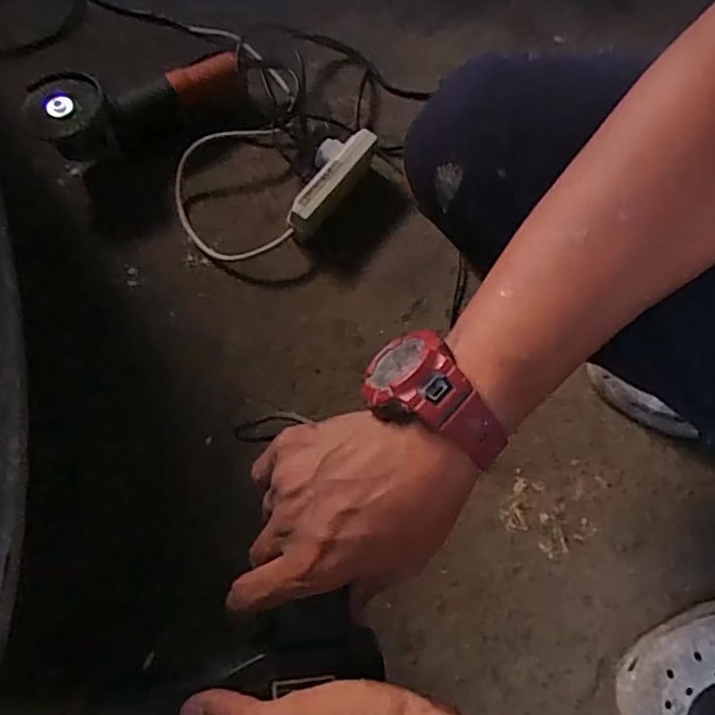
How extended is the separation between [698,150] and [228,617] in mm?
552

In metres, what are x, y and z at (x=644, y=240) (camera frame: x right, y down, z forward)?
(0.137, -0.056, 0.290)

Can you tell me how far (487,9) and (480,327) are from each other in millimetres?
882

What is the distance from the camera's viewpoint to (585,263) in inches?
11.71

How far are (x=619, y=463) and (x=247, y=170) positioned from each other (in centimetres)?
57.9

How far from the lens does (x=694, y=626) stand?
0.548 meters

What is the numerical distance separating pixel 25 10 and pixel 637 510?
1.099 meters

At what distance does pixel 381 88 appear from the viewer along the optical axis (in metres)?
0.869

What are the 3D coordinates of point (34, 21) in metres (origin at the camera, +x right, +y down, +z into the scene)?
(-0.499, -0.519, 0.938)

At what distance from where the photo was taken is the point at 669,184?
280 mm

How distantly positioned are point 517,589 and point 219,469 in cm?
33.2

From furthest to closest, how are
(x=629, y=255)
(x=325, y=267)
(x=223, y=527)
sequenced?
(x=325, y=267), (x=223, y=527), (x=629, y=255)

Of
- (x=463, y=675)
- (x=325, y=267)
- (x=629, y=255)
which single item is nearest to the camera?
(x=629, y=255)

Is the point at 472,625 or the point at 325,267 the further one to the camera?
the point at 325,267

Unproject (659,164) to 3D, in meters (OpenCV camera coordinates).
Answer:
(0.138, -0.088, 0.277)

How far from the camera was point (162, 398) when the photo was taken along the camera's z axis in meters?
0.678

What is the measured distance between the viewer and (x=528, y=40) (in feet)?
3.095

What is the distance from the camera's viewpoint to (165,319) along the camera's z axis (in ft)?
2.381

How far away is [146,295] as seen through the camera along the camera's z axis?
73.5 cm

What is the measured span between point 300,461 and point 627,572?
1.468 feet

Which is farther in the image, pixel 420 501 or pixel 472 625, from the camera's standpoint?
pixel 472 625

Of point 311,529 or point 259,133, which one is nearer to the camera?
point 311,529

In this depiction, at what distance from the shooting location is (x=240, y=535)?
63.5 cm
